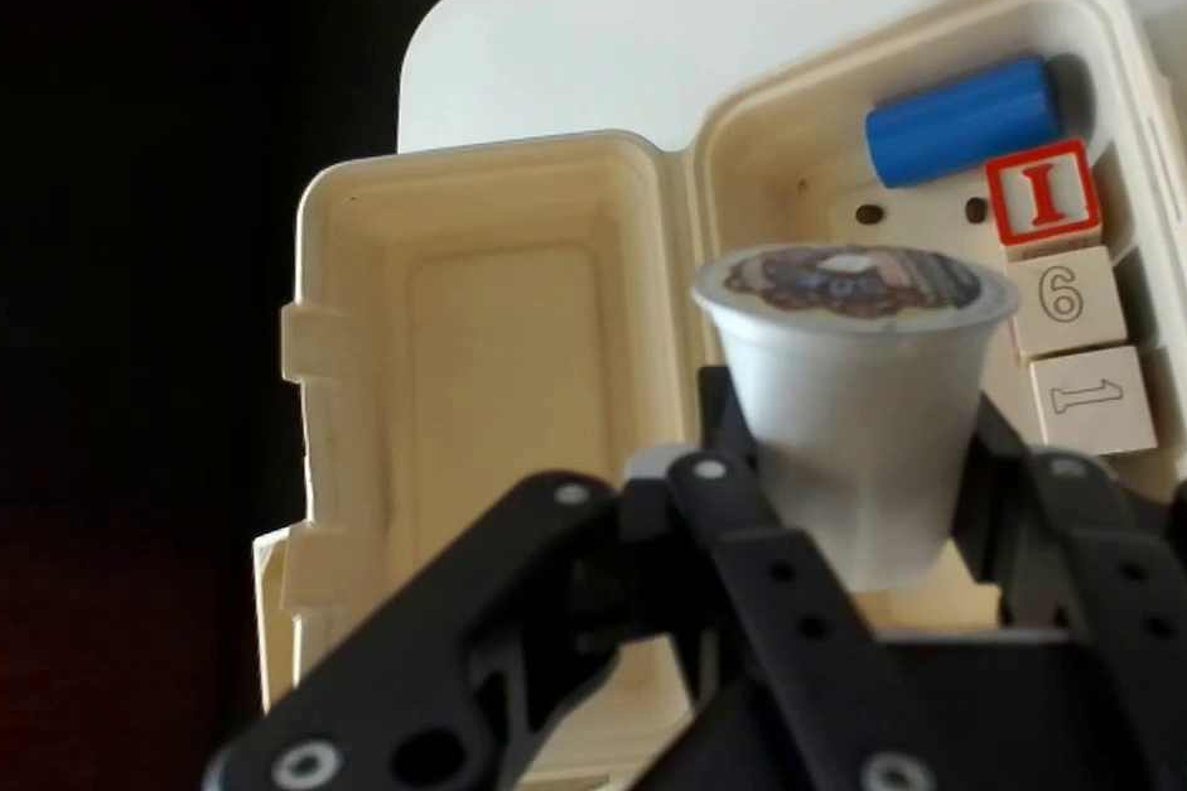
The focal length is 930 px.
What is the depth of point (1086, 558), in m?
0.099
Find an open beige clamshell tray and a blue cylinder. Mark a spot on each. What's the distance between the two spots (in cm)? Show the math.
Open beige clamshell tray: pixel (503, 338), depth ~ 37.2 cm
Blue cylinder: pixel (964, 123), depth ~ 31.3 cm
Offset across the image ~ 18.1 cm
Depth offset = 37.2 - 31.3 = 5.9 cm
Distance = sqrt(offset across the image**2 + depth offset**2) = sqrt(18.1**2 + 5.9**2) = 19.0 cm
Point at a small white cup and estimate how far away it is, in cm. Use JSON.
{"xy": [876, 419], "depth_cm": 13.2}
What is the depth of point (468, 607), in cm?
9.6
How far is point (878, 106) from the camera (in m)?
0.346
